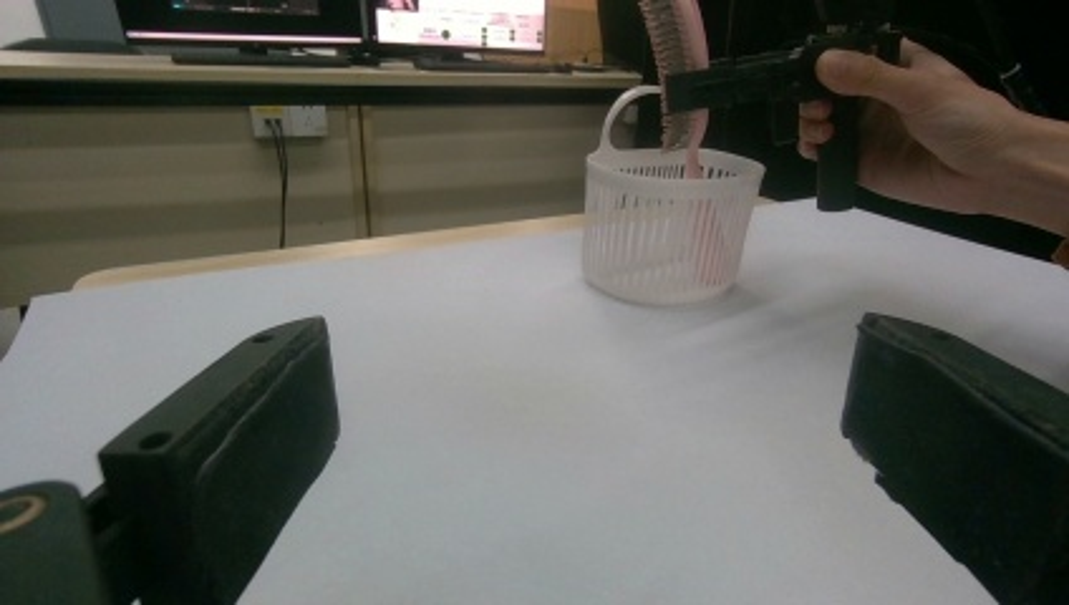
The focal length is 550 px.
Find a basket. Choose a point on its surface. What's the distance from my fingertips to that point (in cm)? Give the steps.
Where the fingertips would meet: pixel (581, 339), depth ~ 11.4 cm
Basket: pixel (666, 223), depth ~ 36.6 cm
Ahead = object depth - fingertip depth = 36.6 - 11.4 = 25.2 cm
Right of the fingertips ~ 7.8 cm
Down from the fingertips ~ -6.1 cm
Total distance = sqrt(ahead**2 + right**2 + down**2) = sqrt(25.2**2 + 7.8**2 + (-6.1)**2) = 27.1 cm
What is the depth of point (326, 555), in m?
0.20
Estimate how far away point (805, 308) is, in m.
0.41
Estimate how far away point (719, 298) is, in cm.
41.6
